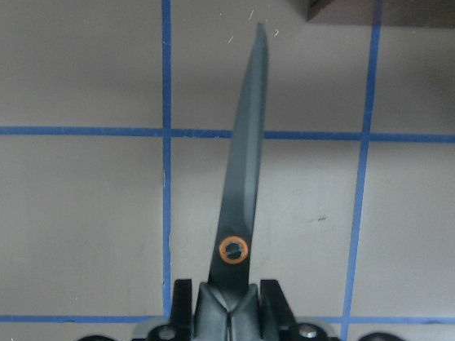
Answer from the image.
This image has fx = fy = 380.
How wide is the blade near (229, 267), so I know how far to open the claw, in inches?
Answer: 0.5 inches
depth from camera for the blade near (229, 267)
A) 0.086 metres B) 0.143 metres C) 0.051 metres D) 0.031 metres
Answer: B
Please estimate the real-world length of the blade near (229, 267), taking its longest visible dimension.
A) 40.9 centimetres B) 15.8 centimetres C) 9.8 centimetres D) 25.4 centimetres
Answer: C
